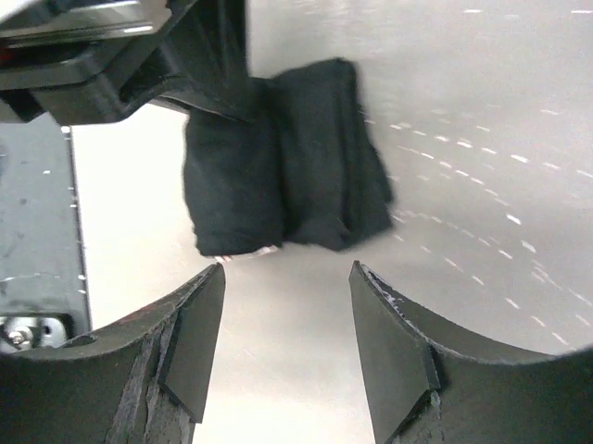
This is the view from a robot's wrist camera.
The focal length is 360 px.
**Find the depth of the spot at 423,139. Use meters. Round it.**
0.19

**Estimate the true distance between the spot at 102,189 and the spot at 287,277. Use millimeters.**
139

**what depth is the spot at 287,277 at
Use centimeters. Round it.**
22

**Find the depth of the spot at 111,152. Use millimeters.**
238

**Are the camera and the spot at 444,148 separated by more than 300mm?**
no

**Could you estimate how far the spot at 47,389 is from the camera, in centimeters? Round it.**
5

